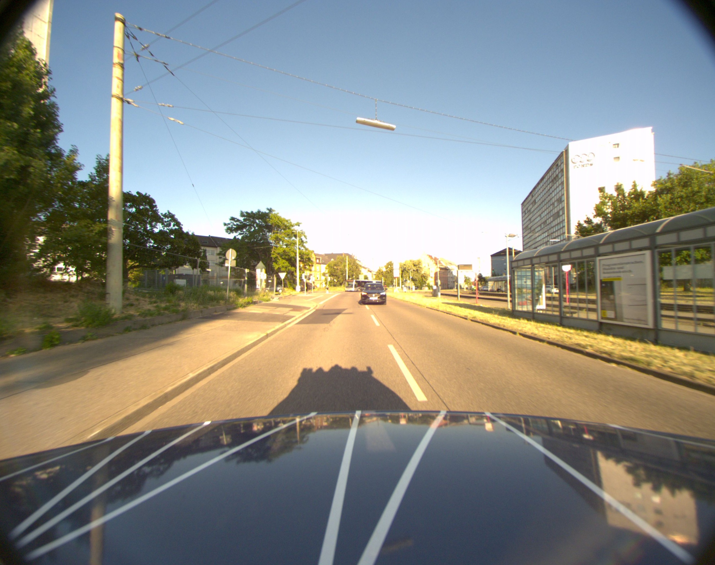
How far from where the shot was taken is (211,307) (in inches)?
447

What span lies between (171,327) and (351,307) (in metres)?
11.0

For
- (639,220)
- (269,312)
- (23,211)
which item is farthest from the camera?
(639,220)

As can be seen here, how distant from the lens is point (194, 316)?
9.87 m

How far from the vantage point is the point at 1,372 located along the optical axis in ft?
14.2

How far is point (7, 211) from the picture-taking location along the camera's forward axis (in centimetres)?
561

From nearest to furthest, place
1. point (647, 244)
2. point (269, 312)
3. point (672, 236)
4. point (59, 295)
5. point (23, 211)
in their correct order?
point (672, 236) < point (647, 244) < point (23, 211) < point (59, 295) < point (269, 312)

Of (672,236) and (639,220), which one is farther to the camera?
(639,220)

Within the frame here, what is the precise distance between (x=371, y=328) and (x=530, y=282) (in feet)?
25.6

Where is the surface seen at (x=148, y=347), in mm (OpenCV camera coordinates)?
(-5150, 1515, 6157)

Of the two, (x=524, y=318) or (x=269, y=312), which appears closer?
(x=524, y=318)

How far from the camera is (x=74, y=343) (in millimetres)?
5733

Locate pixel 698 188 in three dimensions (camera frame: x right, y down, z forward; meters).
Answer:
(39.68, -11.34, 29.34)

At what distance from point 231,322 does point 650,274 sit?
12733mm

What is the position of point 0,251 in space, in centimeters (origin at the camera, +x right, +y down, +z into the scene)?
(-868, -82, 609)

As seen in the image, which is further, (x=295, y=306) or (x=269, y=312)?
(x=295, y=306)

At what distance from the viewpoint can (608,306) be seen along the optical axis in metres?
7.00

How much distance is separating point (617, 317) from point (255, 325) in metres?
11.1

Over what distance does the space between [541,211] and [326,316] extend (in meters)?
82.4

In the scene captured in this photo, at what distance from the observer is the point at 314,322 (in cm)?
1132

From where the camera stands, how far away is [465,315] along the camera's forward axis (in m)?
11.8

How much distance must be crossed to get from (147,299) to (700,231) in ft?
53.2

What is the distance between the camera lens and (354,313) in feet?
44.8
